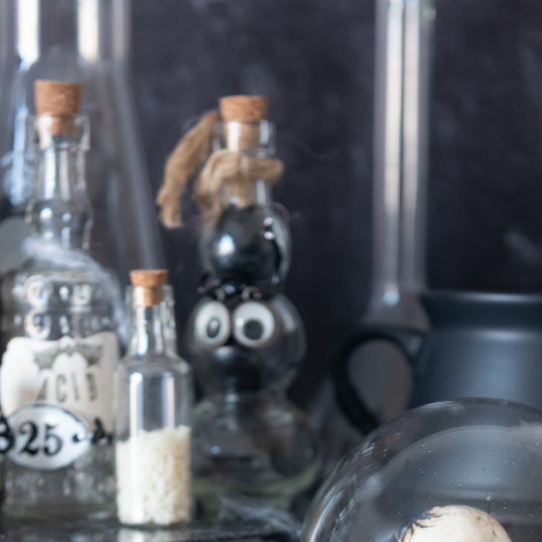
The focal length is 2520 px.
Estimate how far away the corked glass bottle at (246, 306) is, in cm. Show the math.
Opposite edges: (225, 97), (275, 507)
Actual size ≈ 14.4 cm
Size in the image = sqrt((275 - 225)^2 + (507 - 97)^2) = 413 px
Depth = focal length * actual size / size in the image = 2520 * 14.4 / 413 = 87.9 cm
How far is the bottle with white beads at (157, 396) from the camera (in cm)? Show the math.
Opposite edges: (152, 269), (152, 526)
Actual size ≈ 8.3 cm
Size in the image = 526 - 269 = 257 px
Depth = focal length * actual size / size in the image = 2520 * 8.3 / 257 = 81.4 cm
